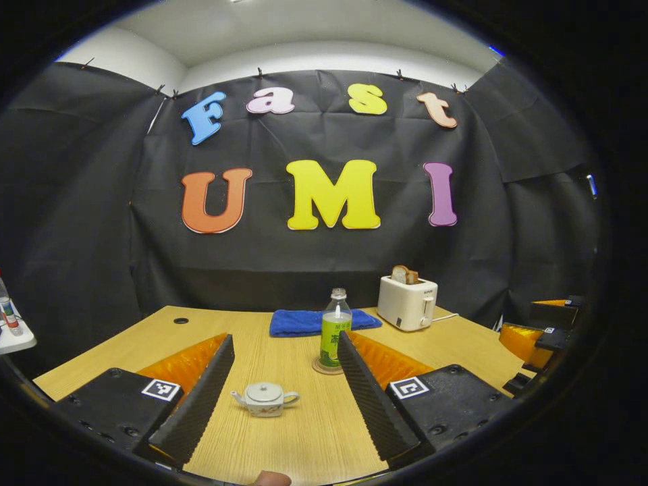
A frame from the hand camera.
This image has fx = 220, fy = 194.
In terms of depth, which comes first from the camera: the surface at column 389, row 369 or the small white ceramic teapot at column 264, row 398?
surface at column 389, row 369
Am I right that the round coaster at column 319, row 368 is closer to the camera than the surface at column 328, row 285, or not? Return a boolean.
true
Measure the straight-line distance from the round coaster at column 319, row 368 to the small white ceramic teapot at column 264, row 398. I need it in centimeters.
21.9
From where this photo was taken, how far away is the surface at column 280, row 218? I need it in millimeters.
794
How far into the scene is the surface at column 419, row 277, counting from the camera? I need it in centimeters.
83.4
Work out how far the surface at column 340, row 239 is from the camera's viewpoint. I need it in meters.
0.805
